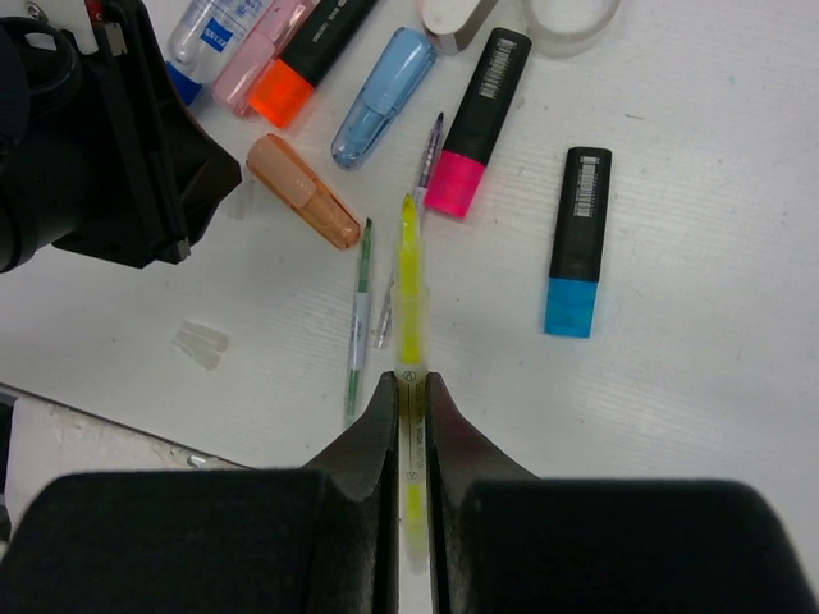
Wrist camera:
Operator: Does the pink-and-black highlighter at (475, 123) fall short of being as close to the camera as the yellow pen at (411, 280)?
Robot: yes
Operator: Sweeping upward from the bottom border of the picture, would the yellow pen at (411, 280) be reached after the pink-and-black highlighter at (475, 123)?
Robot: no
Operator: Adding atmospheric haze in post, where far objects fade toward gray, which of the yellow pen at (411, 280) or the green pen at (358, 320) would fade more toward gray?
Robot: the green pen
